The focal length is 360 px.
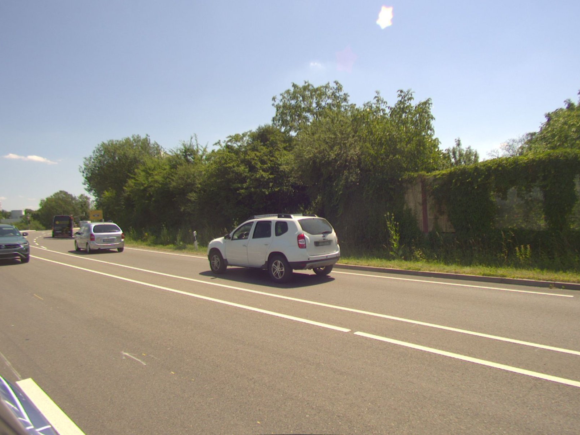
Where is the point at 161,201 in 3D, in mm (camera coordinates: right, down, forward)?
(-11229, -1333, 31969)

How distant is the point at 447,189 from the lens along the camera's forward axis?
1216 centimetres

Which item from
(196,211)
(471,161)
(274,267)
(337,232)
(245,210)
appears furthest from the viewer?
(196,211)

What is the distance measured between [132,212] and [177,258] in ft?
100

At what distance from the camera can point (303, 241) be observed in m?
8.24

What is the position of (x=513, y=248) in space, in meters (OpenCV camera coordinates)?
(6.76, 0.90, 10.75)

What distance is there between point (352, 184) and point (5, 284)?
11527 millimetres

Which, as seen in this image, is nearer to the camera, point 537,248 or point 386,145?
point 537,248

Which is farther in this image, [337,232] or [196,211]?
[196,211]

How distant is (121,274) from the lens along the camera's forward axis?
10799 mm

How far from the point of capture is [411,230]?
13.1 meters

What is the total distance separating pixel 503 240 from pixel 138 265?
12.1 m

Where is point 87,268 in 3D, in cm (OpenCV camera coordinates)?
(-690, 167, 1255)

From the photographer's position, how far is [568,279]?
7319 mm

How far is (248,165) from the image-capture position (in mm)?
23663

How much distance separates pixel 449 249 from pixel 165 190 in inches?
1002

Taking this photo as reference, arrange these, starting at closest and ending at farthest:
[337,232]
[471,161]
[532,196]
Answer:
[337,232] < [532,196] < [471,161]

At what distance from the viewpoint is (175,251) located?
1931cm

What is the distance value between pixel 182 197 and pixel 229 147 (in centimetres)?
787

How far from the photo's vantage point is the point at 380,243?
816 centimetres

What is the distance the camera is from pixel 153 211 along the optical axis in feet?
117

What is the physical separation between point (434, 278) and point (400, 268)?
125 cm

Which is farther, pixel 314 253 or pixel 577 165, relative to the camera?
pixel 577 165
